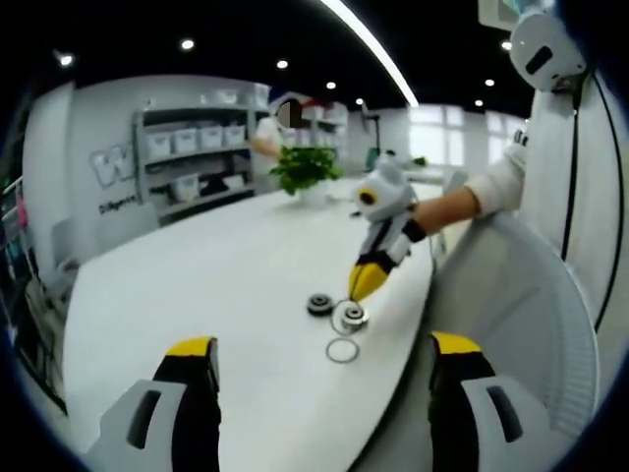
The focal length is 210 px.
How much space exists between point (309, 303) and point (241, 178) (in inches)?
108.98

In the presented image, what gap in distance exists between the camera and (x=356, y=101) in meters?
4.52

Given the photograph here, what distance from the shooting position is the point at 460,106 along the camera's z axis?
328.6 centimetres

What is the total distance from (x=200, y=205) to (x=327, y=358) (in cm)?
282.8

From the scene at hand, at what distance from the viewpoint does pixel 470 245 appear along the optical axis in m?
0.32

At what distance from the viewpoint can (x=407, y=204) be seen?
259mm

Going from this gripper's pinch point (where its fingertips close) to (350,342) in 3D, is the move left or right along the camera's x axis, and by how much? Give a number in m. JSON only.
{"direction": "right", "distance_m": 0.040}

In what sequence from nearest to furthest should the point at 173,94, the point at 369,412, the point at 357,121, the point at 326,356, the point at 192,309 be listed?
the point at 369,412 < the point at 326,356 < the point at 192,309 < the point at 173,94 < the point at 357,121

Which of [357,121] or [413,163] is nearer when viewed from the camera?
[413,163]

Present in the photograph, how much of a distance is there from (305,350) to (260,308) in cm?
12.4

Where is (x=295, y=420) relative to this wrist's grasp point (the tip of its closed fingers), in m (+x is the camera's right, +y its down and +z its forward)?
(-0.029, 0.132, 0.046)

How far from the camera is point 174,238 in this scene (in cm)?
72.6

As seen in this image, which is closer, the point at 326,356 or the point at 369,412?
the point at 369,412

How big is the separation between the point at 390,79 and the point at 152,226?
193.28 inches

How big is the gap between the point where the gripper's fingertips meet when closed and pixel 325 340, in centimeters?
17.9

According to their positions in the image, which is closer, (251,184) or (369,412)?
(369,412)

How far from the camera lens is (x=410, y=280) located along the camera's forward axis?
394mm

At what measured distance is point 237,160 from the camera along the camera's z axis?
9.297 feet

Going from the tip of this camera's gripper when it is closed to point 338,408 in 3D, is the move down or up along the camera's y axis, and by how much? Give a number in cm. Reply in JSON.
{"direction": "down", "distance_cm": 12.4}

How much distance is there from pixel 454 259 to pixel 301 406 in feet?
1.20

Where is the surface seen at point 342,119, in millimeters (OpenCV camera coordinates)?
(539, -2812, 4205)

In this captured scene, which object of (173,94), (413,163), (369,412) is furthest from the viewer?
(413,163)

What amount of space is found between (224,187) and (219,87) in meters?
1.63

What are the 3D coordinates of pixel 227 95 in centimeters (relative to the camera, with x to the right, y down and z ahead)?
(-111.1, -177.1, 190.4)

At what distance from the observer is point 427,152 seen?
163.71 inches

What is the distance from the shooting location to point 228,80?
2.27 m

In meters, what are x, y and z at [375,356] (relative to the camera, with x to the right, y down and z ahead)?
(0.075, 0.152, 0.240)
